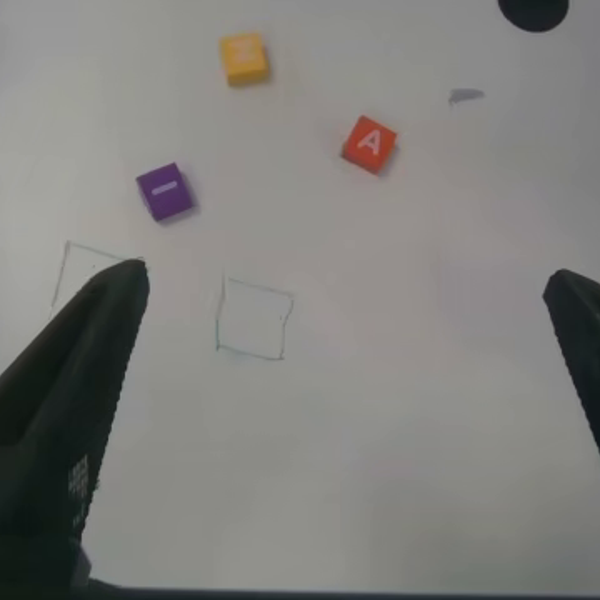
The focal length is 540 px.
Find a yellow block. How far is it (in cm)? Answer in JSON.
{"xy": [244, 55], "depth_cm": 38.3}
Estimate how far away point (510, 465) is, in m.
0.377
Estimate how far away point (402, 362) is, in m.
0.380
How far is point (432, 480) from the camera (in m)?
0.371
